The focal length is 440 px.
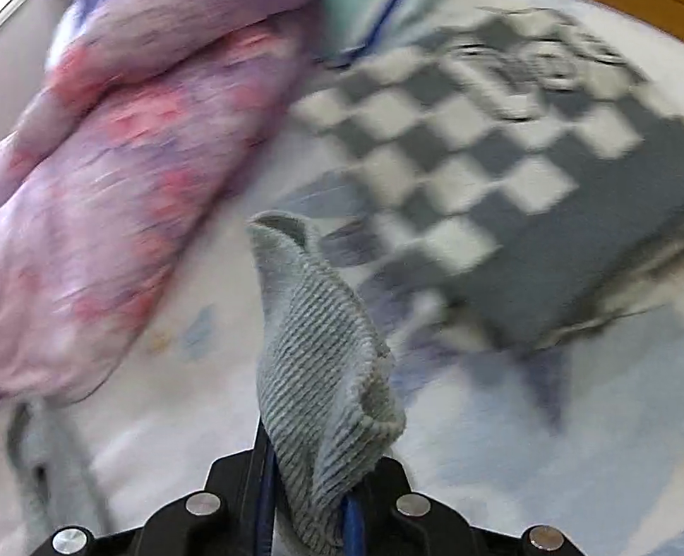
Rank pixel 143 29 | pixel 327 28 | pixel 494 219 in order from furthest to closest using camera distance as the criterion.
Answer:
1. pixel 327 28
2. pixel 143 29
3. pixel 494 219

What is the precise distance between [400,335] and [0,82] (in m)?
3.20

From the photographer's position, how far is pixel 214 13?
1.491ft

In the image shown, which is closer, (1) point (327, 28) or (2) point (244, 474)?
(2) point (244, 474)

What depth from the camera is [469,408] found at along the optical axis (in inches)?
13.54

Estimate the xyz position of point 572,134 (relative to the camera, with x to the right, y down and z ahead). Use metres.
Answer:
(0.188, -0.118, 0.298)

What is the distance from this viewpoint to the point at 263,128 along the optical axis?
53.9 centimetres

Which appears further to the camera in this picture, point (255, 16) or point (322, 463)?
point (255, 16)

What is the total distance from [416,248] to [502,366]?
130 millimetres

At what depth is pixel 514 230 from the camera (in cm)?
29.9

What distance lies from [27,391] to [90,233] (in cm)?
29.4

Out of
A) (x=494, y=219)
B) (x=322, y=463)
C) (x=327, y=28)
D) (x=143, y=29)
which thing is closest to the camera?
(x=322, y=463)

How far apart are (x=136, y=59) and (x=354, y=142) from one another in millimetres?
337

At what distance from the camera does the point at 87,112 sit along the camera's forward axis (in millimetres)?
537

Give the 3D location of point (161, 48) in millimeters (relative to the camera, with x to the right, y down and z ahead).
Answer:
(-223, -302, 459)

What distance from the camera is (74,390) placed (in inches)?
20.05

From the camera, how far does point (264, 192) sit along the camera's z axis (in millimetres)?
555

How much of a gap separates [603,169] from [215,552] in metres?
0.34

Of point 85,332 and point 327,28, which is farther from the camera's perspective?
point 327,28

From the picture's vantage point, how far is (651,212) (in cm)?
26.0

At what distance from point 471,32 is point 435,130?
5.18 inches

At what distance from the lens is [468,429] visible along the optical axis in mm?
336

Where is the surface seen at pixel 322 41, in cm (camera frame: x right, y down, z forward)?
(-2.2, -37.4, 60.4)
